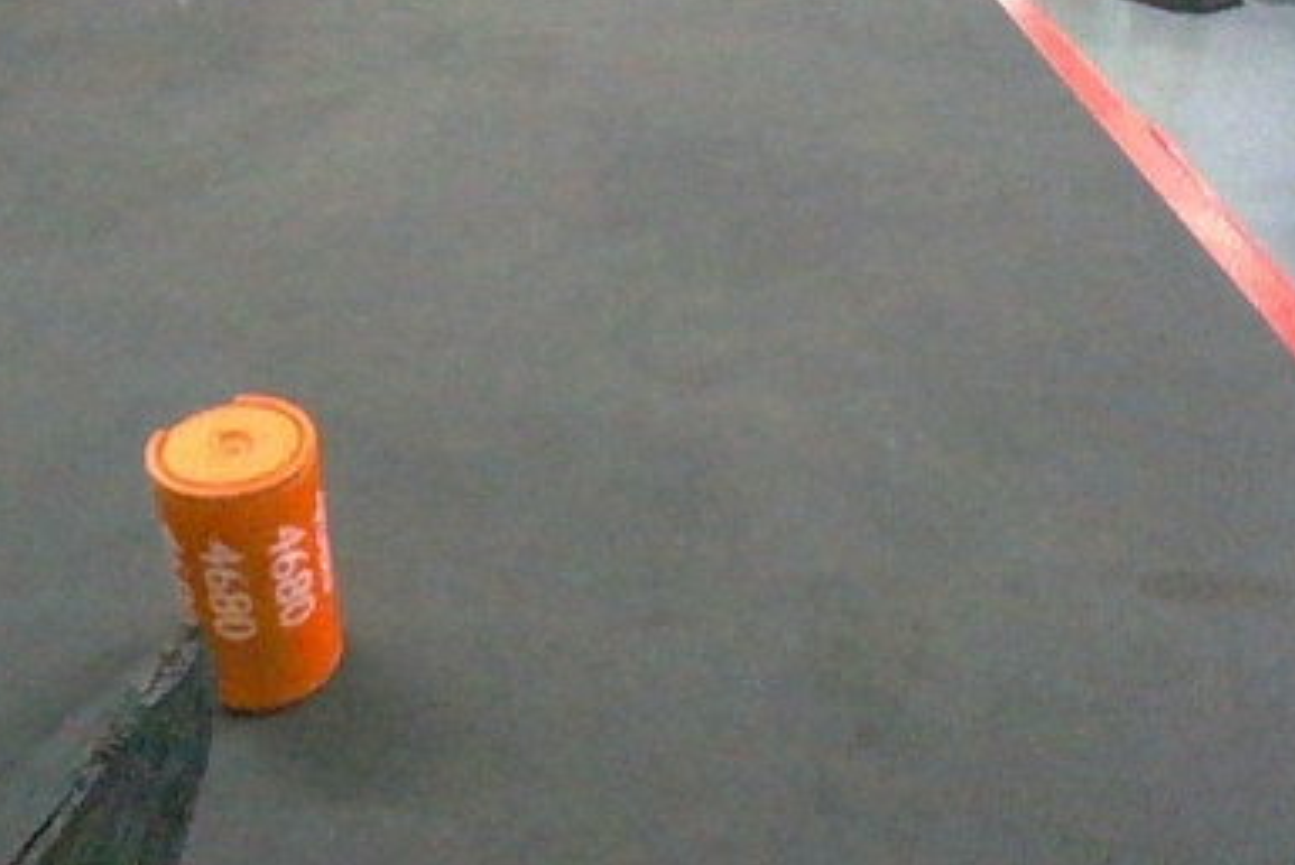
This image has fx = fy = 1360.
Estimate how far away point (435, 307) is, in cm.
61.8
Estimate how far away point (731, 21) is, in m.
1.031
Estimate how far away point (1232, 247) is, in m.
0.698
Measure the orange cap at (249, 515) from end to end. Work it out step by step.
Real size ≈ 9.0 cm
Opposite edges: (219, 404), (299, 700)
Apparent size = √((299 - 219)² + (700 - 404)²) = 307 px
